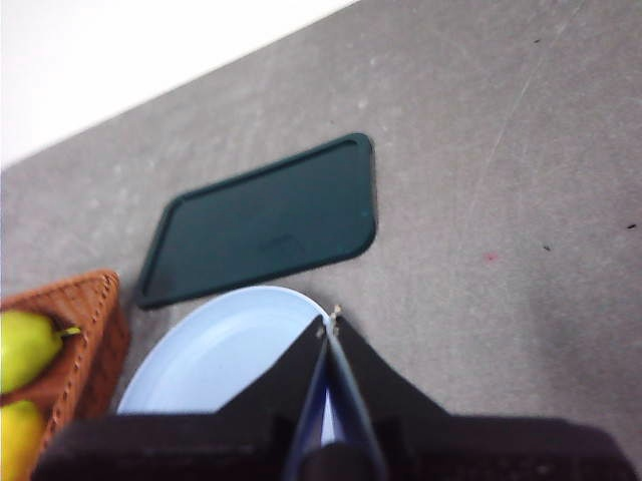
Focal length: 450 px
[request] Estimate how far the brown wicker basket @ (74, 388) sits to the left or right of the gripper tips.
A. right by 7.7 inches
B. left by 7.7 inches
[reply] B. left by 7.7 inches
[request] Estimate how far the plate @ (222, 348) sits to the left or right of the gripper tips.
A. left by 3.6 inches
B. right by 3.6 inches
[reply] A. left by 3.6 inches
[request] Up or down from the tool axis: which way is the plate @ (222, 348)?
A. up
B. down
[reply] B. down
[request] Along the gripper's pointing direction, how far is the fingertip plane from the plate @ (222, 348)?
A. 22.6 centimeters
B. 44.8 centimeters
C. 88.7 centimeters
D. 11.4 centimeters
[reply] A. 22.6 centimeters
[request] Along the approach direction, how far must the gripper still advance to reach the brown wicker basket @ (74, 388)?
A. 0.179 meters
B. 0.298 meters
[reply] A. 0.179 meters
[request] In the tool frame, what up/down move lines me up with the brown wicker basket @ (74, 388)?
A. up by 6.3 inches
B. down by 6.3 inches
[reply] B. down by 6.3 inches
